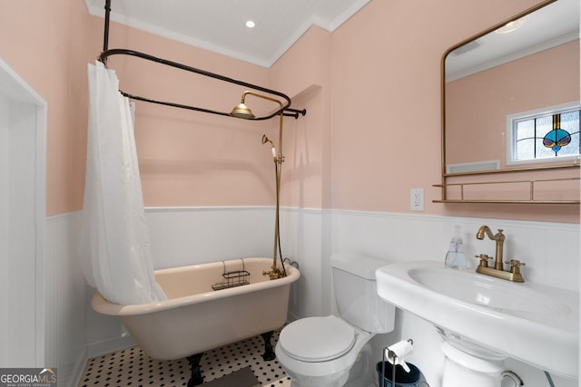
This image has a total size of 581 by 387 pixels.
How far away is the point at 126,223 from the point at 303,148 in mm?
1438

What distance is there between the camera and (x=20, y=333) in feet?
3.24

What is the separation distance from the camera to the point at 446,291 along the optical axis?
1.09 meters

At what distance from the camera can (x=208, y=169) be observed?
7.53ft

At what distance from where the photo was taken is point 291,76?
221cm

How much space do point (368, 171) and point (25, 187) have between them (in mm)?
1768

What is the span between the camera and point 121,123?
1.41 meters

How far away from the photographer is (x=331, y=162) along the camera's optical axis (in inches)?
79.2

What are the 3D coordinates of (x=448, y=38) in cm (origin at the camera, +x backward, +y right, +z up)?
(-127, 82, 80)

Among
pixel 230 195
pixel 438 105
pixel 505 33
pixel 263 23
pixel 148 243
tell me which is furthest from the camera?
pixel 230 195

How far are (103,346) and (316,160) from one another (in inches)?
85.0

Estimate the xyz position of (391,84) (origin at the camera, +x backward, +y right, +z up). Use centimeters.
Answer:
(-154, 64, 69)

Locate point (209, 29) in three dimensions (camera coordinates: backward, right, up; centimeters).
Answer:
(-210, -70, 141)

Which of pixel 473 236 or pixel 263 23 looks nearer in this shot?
pixel 473 236

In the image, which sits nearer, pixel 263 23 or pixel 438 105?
pixel 438 105

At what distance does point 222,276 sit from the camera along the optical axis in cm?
219

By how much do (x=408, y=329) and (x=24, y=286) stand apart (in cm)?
183

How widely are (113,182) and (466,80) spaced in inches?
74.5

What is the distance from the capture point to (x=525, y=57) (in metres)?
1.01

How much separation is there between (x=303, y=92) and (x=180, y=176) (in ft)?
4.28

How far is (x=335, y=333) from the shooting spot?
1.33 metres

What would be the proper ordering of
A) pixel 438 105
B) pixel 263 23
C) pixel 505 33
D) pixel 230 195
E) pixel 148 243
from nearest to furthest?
pixel 505 33 → pixel 438 105 → pixel 148 243 → pixel 263 23 → pixel 230 195

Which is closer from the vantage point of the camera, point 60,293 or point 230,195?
point 60,293
